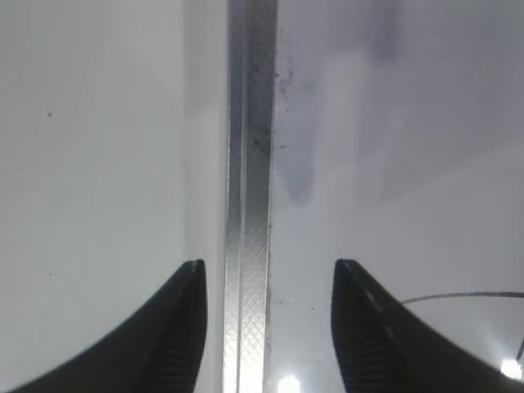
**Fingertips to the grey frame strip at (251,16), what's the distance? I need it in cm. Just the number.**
9.3

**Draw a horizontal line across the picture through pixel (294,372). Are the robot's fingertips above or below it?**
above

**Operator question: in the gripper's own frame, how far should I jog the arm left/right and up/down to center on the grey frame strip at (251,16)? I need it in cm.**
0.6 to the left, then 7.6 up

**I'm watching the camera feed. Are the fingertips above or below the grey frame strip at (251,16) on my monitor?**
below

